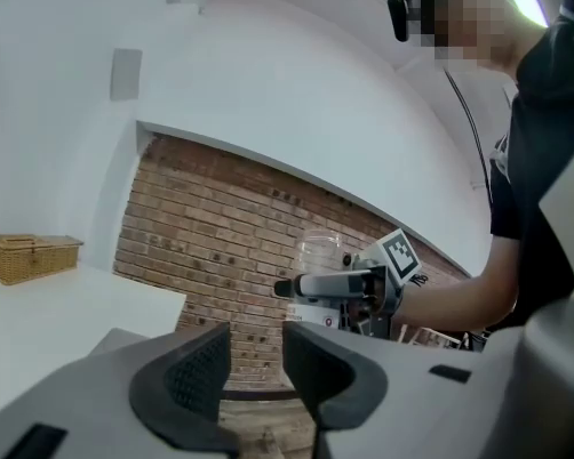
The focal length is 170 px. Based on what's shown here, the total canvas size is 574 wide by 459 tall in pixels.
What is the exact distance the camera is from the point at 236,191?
0.817 meters

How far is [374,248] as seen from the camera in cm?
22.3

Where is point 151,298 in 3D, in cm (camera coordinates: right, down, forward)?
(-43.3, 22.3, 42.6)

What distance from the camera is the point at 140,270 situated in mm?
619

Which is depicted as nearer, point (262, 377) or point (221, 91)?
point (221, 91)

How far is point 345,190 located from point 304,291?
0.846 meters

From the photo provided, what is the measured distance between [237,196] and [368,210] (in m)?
0.884

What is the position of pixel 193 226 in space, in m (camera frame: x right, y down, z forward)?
(-0.432, -0.018, 0.731)

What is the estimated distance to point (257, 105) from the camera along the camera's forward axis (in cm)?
72.1

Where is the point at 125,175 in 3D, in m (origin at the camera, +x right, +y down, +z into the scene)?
(-0.707, -0.263, 0.557)

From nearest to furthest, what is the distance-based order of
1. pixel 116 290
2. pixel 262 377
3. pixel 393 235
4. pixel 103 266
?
1. pixel 393 235
2. pixel 116 290
3. pixel 103 266
4. pixel 262 377

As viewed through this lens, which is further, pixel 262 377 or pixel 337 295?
pixel 262 377

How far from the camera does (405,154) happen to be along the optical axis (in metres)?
1.200

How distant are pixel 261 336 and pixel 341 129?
1.248 metres

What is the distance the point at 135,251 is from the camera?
2.013 ft

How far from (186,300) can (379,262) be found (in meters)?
0.830

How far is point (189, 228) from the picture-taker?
2.369ft

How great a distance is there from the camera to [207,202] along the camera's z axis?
76.0 cm

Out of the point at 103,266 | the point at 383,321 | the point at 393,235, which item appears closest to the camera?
the point at 383,321

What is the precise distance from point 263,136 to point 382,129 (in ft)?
2.969

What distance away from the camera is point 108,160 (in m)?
0.429

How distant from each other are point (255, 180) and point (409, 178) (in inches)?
45.70

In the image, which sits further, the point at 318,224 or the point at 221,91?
the point at 318,224
